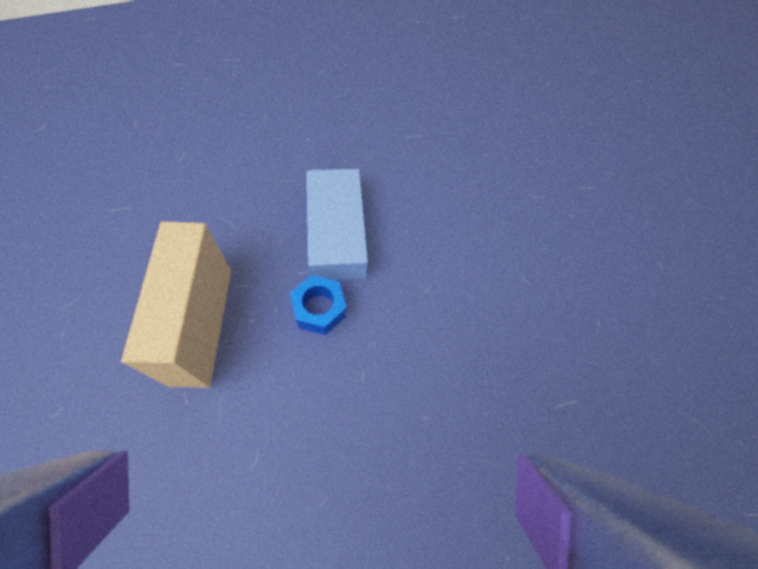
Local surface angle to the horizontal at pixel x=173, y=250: 0°
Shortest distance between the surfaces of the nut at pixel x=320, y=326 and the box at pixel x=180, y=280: 0.054 m
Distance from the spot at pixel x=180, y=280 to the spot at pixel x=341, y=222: 0.132 m
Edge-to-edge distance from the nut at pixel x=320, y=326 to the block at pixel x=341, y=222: 0.005 m
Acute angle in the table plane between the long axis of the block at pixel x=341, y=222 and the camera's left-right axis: 85°
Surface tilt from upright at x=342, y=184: 90°
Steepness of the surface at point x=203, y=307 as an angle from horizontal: 90°
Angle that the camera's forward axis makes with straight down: 26°
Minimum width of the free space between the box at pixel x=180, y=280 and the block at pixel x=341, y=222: 0.066 m
